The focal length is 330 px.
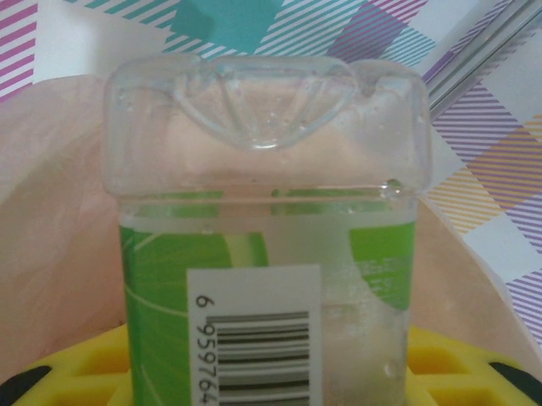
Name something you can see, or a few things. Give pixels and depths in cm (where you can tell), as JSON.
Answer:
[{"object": "green label", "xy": [267, 254], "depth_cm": 5.1}, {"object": "liner", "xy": [51, 211]}]

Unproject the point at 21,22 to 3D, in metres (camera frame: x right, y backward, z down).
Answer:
(-0.161, -0.217, -0.119)

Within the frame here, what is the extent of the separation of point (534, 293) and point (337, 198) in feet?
1.85

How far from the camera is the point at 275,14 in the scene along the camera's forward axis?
29.5 cm

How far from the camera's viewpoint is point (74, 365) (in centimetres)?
6.2

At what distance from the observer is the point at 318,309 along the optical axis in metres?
0.05

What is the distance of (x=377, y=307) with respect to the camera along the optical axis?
56 millimetres

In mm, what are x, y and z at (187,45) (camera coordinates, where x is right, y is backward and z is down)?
(-67, -283, -136)

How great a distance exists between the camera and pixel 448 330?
190 millimetres

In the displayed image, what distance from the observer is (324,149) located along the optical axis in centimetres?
6.2

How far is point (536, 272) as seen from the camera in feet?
1.51

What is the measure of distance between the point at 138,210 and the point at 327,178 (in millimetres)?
34

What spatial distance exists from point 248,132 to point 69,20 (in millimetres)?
241

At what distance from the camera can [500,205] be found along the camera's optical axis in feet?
1.60

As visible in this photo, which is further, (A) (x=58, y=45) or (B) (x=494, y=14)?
(B) (x=494, y=14)

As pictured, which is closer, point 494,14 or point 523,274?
point 494,14

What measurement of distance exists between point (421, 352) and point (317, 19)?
0.33 m

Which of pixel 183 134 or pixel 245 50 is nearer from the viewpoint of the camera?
pixel 183 134
